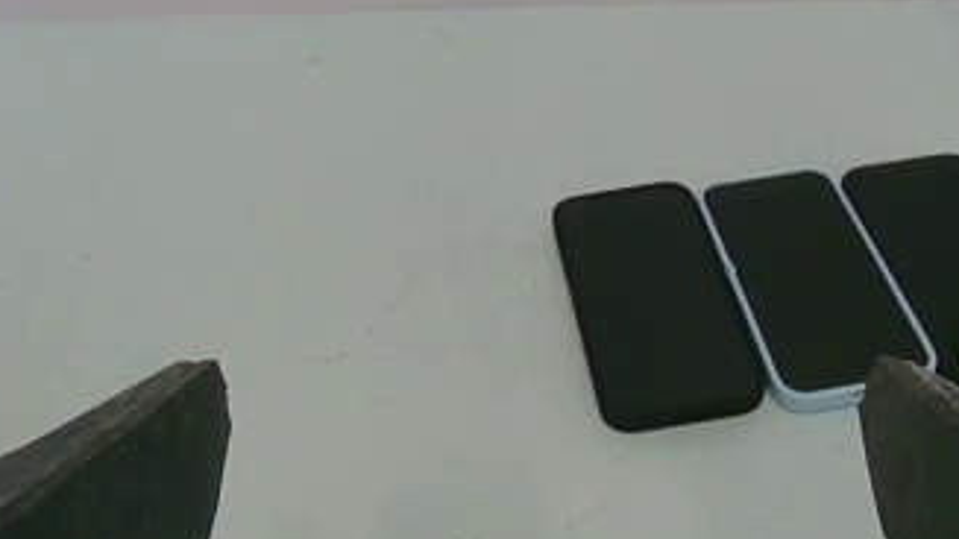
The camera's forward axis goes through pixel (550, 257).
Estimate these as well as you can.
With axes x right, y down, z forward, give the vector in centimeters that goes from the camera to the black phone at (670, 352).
(5.5, 4.4, 52.4)
